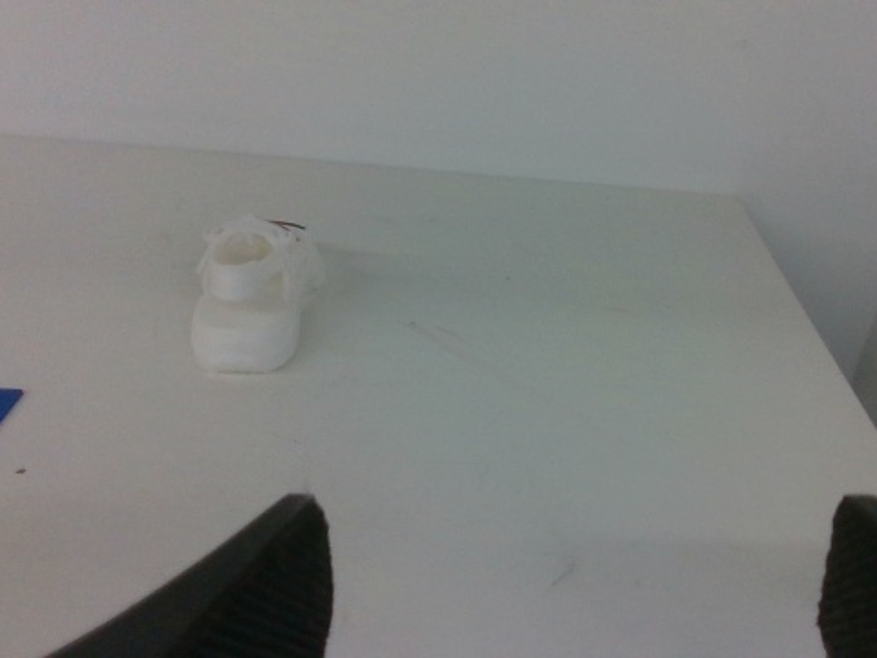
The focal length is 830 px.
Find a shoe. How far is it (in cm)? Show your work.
Pixel: (253, 300)
Opposite edges: (249, 371), (266, 220)
Size in the image = √((266 - 249)² + (371 - 220)²) = 152 px
Physical size ≈ 7.6 cm
Distance from the camera = focal length × physical size / size in the image = 830 × 7.6 / 152 = 41.5 cm
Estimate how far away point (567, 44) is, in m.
0.59
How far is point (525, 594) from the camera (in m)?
0.31
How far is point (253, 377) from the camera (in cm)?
39.9
